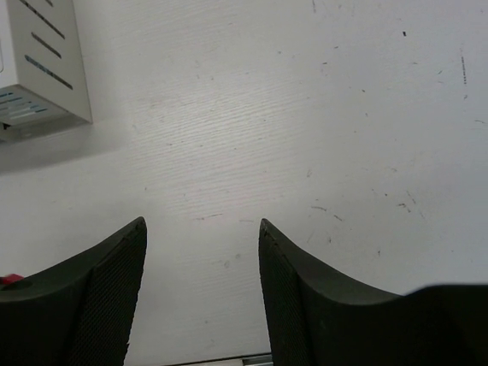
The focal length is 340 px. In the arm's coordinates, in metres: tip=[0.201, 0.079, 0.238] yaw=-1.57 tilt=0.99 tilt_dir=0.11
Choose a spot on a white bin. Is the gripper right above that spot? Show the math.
White bin: pixel (13, 69)
Where the gripper would land: (245, 223)
Error right in the image ~ -0.187 m
Error up in the image ~ 0.131 m
Image right, in the arm's axes = (cos(yaw), sin(yaw)) = (cos(-1.57), sin(-1.57)) = (0.001, -1.000)
Image up, in the arm's axes = (-sin(yaw), cos(yaw)) = (1.000, 0.001)
Move = error right * image right + error up * image up = -0.187 * (0.001, -1.000) + 0.131 * (1.000, 0.001) = (0.131, 0.187) m
Goal = tip + move = (0.201, 0.079) + (0.131, 0.187) = (0.332, 0.266) m
Length of the move = sqrt(0.131**2 + 0.187**2) = 0.228 m
Lined up (within 0.02 m)? 0.228 >= 0.02, so no
